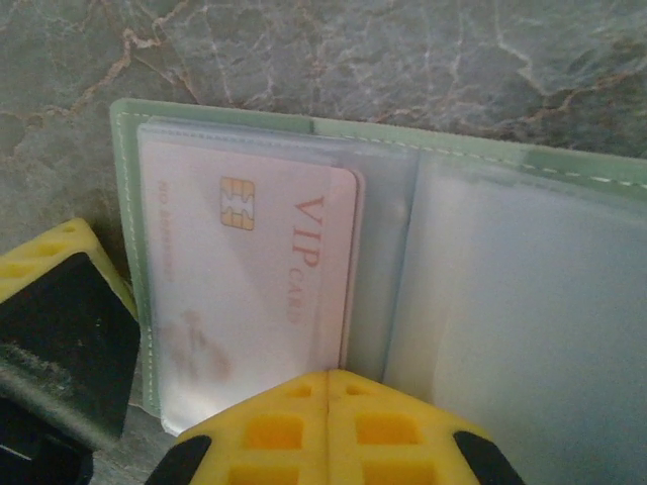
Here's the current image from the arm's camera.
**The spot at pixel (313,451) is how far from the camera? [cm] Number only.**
6.0

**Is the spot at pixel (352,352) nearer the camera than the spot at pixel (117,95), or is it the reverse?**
spot at pixel (352,352)

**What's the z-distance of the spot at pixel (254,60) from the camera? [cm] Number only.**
9.1

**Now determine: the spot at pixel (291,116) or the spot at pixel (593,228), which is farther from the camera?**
spot at pixel (291,116)

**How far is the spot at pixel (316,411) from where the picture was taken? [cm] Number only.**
7.1

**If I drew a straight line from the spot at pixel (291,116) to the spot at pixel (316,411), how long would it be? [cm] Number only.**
6.2

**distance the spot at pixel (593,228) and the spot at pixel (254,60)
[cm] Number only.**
7.8

